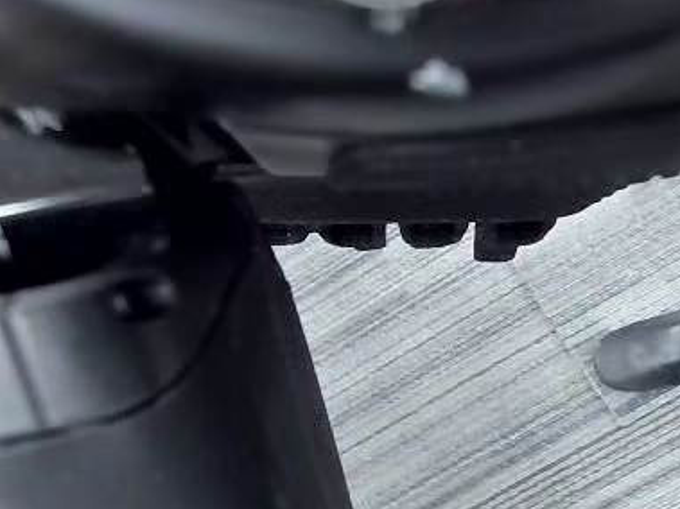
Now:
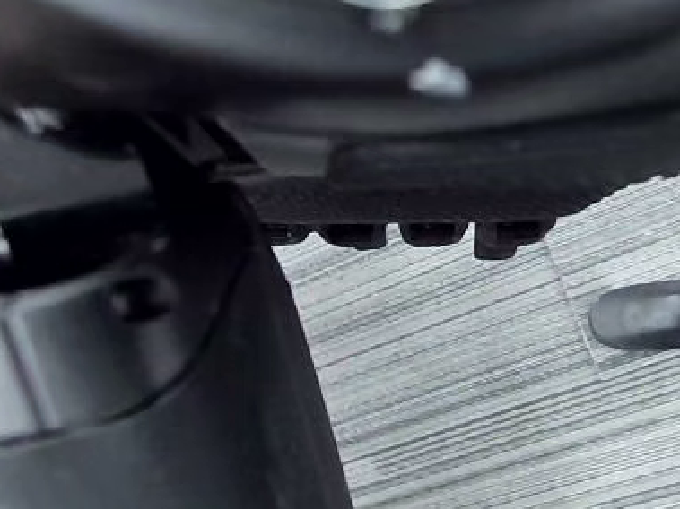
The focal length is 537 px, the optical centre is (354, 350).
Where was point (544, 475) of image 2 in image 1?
out of view
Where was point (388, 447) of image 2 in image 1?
out of view
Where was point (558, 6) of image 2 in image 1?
on the gripper
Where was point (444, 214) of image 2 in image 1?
on the gripper
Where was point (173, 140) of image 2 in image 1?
on the gripper
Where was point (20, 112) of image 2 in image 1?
on the gripper
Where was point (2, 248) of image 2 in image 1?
on the gripper
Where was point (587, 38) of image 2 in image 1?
on the gripper
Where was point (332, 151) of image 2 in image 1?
on the gripper
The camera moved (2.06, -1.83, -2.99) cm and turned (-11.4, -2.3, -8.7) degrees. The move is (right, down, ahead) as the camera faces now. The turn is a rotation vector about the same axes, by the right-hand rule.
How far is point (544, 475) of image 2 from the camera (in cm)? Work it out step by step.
In image 1: out of view, so can't triangulate
Depth ~ 52.9 cm
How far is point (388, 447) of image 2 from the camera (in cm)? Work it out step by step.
In image 1: out of view, so can't triangulate
Depth ~ 56.7 cm
